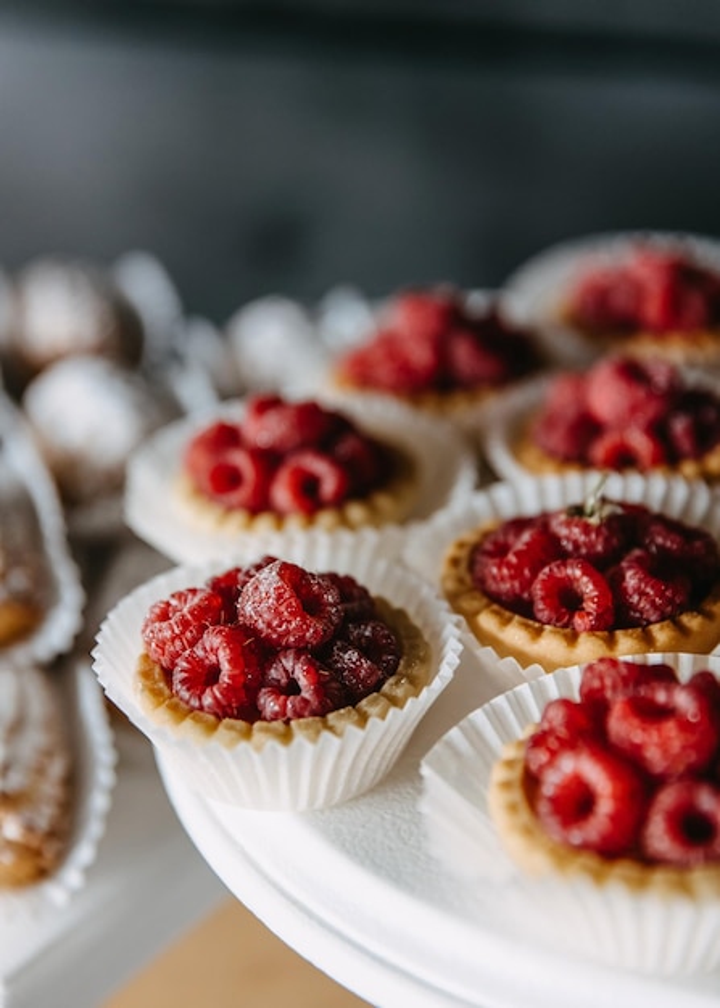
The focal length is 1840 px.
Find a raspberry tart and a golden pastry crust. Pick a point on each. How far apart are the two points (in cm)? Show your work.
Raspberry tart: at (279, 669), depth ~ 42.4 cm
Golden pastry crust: at (302, 727), depth ~ 41.7 cm
Offset across the image ~ 1.4 cm
Depth offset = 42.4 - 41.7 = 0.7 cm
Distance = sqrt(offset across the image**2 + depth offset**2) = sqrt(1.4**2 + 0.7**2) = 1.6 cm
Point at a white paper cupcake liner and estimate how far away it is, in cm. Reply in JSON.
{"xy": [297, 759], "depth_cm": 41.1}
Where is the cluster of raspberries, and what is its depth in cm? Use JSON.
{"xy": [271, 643], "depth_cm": 42.6}
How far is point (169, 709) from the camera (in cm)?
42.6
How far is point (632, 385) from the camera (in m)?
0.54
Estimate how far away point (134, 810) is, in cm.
54.5
